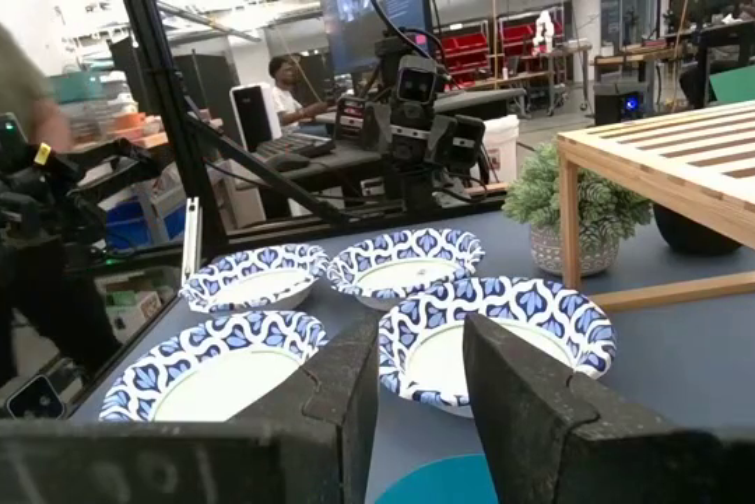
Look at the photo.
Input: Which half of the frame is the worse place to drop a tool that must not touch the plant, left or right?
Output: right
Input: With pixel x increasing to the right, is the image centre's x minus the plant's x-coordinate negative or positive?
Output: negative
